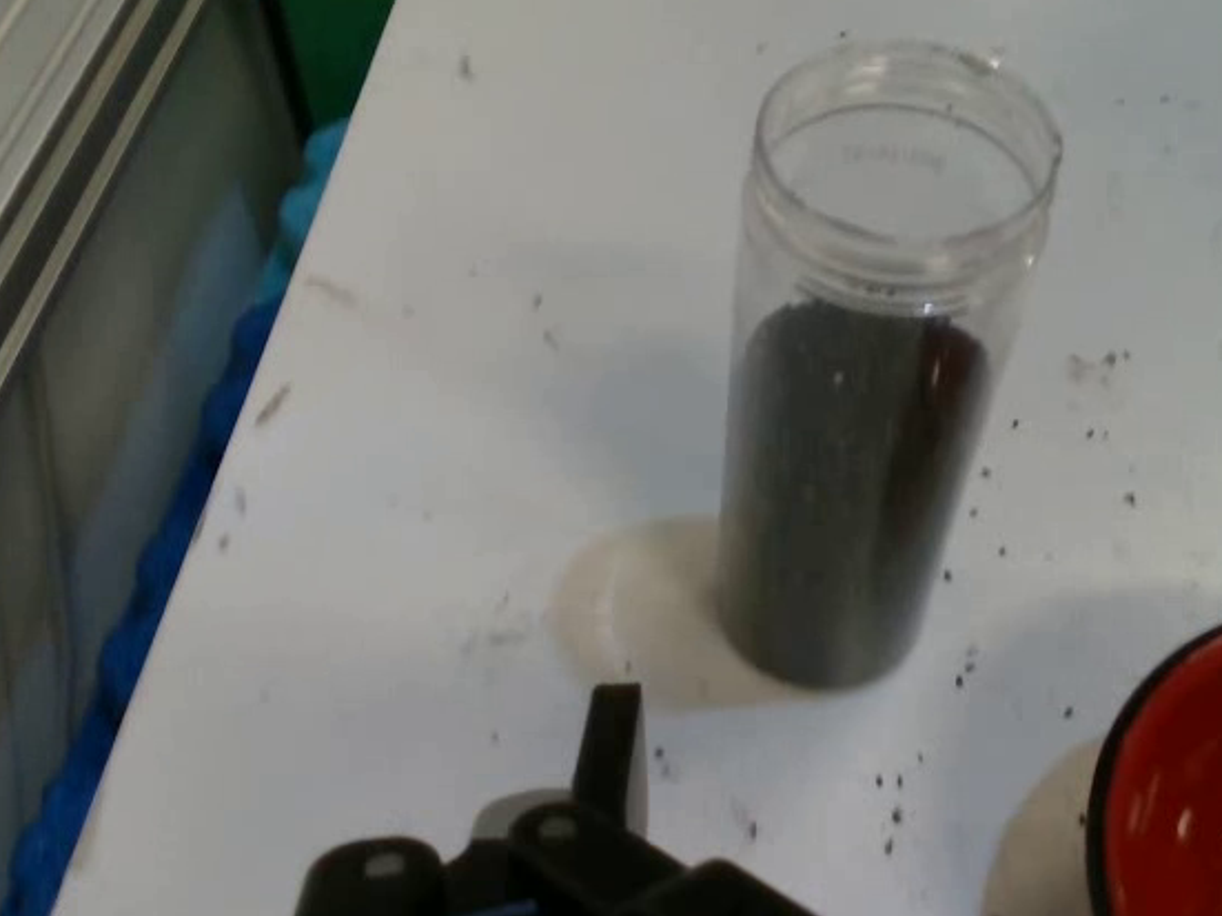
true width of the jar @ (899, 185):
6.1cm.
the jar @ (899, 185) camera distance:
29.1cm.
